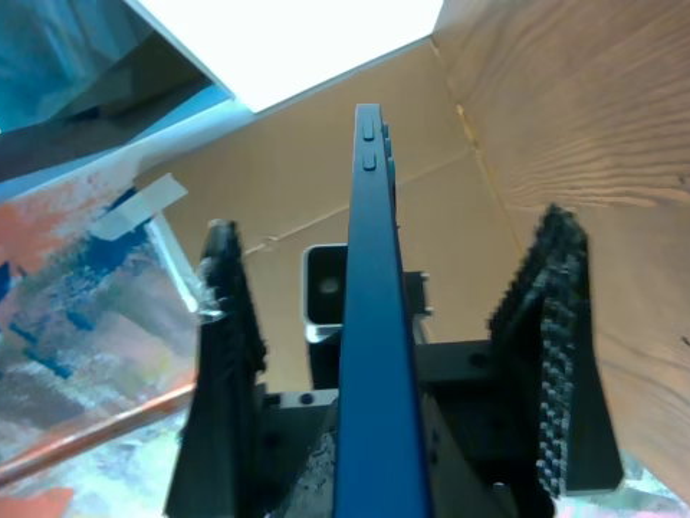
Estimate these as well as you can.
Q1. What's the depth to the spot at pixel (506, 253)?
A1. 85.6 cm

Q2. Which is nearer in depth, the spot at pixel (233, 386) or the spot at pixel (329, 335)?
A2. the spot at pixel (233, 386)

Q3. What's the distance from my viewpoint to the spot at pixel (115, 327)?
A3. 88.0 cm

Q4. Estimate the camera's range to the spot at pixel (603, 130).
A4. 43.0 cm

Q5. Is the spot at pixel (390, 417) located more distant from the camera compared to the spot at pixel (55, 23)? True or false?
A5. false

